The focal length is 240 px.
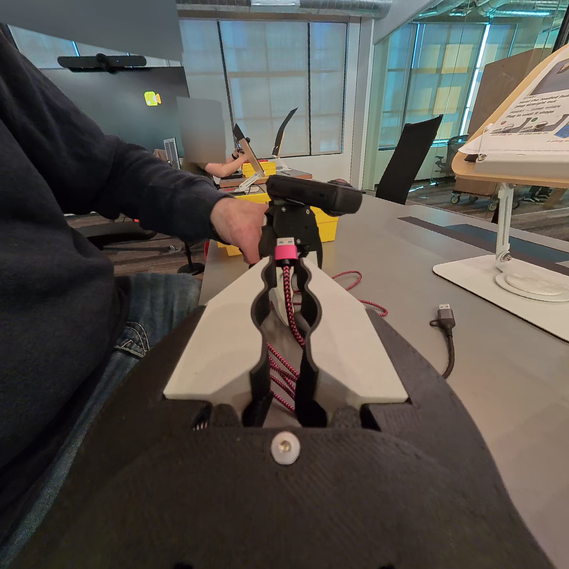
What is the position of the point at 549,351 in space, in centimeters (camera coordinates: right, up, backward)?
(28.1, -7.2, -25.4)

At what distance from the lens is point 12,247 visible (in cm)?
20.4

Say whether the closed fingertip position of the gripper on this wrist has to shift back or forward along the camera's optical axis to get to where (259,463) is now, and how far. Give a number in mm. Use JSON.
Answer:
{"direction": "back", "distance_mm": 105}

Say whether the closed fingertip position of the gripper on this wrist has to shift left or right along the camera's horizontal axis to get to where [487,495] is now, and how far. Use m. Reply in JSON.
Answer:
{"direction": "right", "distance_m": 0.039}

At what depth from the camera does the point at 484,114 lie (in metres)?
2.99

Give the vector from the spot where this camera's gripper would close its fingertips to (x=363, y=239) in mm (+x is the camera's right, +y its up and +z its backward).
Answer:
(198, 98, -448)

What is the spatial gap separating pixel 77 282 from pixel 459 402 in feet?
1.05

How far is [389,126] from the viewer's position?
4.88 m

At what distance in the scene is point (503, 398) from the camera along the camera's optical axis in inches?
8.33

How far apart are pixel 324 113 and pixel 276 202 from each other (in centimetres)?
575.5

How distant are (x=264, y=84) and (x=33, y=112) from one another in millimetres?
5425

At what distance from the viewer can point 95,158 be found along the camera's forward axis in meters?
0.35

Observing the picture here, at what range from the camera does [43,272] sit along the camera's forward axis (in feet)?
0.70

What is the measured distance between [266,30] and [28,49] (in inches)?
137.44

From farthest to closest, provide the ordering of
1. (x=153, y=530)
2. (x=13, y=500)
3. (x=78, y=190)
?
(x=78, y=190) > (x=13, y=500) > (x=153, y=530)

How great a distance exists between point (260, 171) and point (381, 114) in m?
4.62

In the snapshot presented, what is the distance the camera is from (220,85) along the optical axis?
4.28 meters

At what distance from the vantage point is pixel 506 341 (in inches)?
10.63

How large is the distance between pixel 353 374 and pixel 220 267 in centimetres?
46.7

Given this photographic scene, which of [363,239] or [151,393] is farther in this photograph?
[363,239]

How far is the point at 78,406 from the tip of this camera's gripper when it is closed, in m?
0.26

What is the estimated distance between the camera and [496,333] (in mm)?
282

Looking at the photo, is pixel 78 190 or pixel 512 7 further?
pixel 512 7

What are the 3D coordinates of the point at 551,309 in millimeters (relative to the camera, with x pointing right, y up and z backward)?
(346, -33, -309)

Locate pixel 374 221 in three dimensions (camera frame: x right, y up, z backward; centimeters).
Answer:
(27.8, 19.7, -74.1)

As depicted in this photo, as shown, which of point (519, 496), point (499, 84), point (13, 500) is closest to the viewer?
point (519, 496)

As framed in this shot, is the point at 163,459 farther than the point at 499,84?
No
